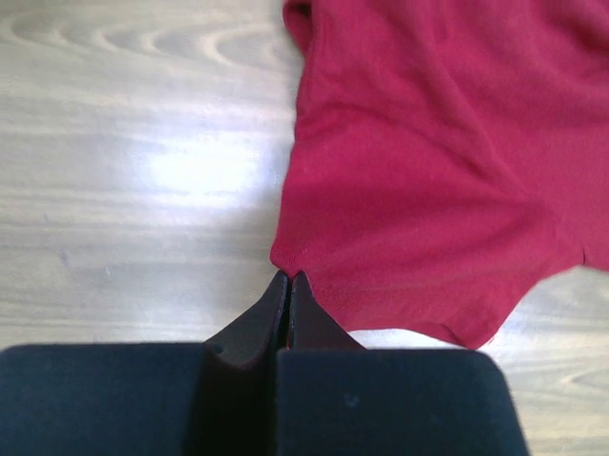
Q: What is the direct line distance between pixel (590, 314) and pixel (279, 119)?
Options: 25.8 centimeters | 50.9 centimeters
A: 25.8 centimeters
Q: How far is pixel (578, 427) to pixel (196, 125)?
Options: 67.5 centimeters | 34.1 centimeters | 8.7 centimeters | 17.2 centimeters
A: 34.1 centimeters
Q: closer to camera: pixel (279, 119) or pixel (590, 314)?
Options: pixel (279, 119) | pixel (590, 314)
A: pixel (279, 119)
